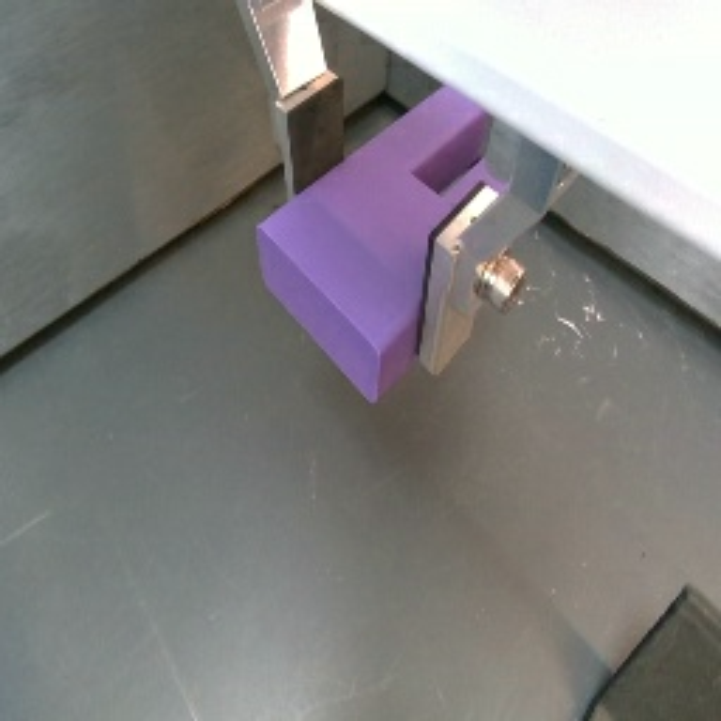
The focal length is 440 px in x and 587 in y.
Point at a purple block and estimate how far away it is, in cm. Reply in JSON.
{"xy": [347, 257], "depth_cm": 12.9}
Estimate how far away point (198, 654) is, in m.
0.157
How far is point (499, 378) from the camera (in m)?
0.209
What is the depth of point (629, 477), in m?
0.185
